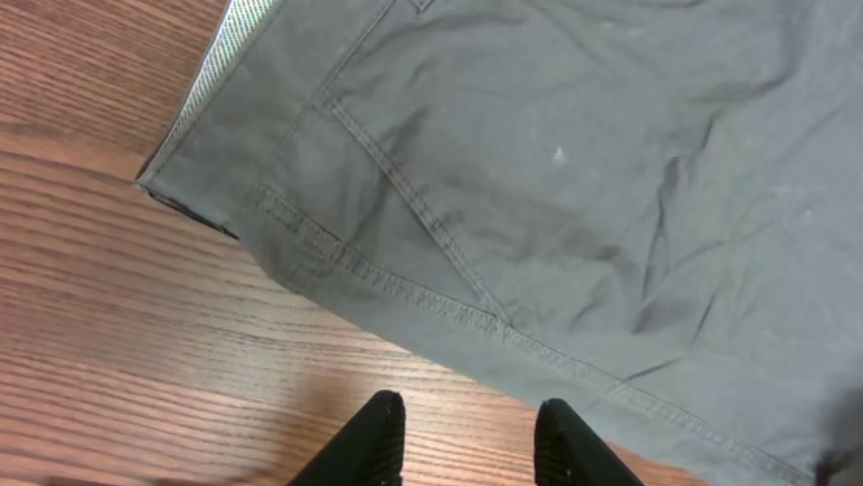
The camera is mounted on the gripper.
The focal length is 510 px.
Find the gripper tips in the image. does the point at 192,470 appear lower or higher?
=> lower
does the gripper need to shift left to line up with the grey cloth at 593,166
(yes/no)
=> no
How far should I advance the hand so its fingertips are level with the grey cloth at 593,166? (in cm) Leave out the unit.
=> 18.1
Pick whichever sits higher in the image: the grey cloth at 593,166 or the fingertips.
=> the grey cloth at 593,166
